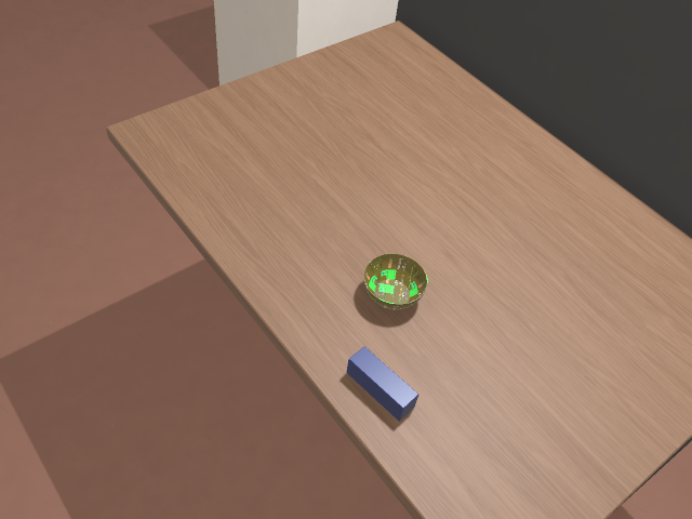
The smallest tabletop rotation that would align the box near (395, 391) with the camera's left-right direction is 45 deg.
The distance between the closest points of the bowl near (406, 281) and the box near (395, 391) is 79 mm.
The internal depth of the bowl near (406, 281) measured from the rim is 38 mm.
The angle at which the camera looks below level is 50 deg.
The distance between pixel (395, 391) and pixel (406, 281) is 212 mm.
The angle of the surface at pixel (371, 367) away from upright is 90 deg.
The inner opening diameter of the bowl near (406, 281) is 93 mm.
